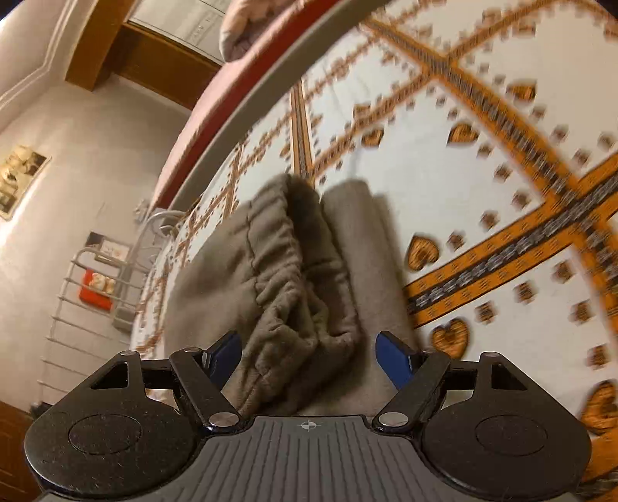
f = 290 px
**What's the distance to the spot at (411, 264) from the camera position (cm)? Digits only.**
18.1

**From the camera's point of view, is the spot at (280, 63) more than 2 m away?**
no

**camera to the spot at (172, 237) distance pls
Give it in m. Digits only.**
0.850

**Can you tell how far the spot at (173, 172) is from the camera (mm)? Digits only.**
1303

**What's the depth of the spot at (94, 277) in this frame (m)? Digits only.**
1.982

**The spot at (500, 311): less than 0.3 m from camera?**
yes

